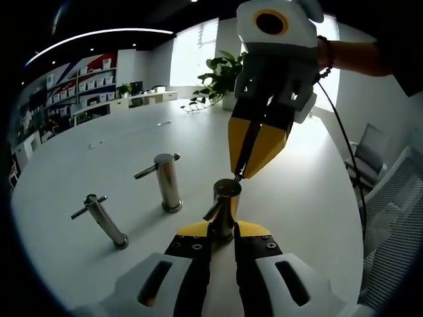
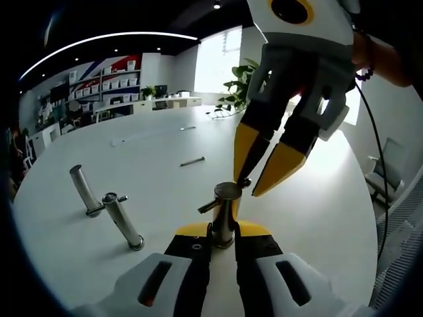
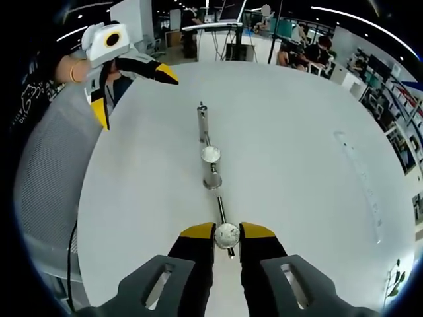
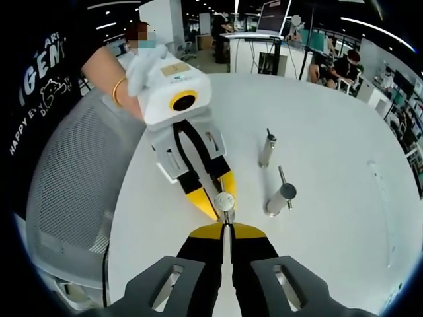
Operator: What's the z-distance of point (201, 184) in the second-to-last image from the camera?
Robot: 0.187 m
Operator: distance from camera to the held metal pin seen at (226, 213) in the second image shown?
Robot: 0.097 m
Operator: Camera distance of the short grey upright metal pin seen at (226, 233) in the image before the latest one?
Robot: 0.094 m
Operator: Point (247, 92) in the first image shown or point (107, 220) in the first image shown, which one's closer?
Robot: Point (107, 220) in the first image shown
